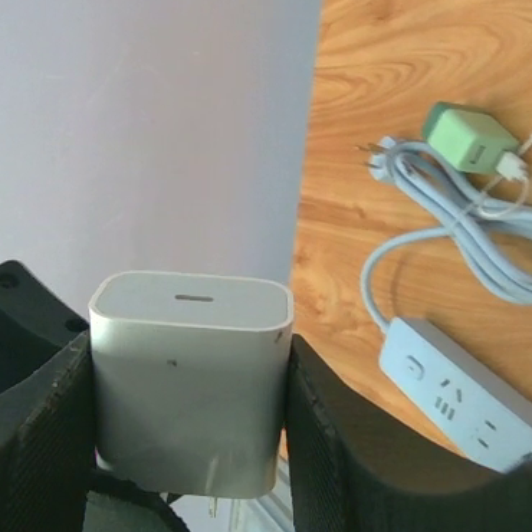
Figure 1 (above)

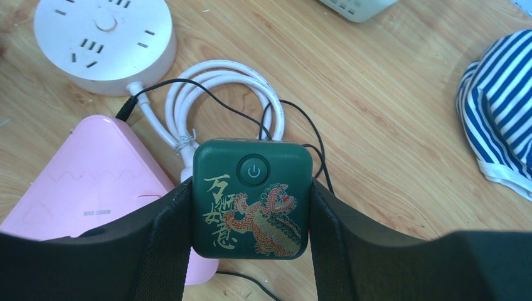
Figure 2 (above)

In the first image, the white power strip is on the right.
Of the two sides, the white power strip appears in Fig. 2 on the left.
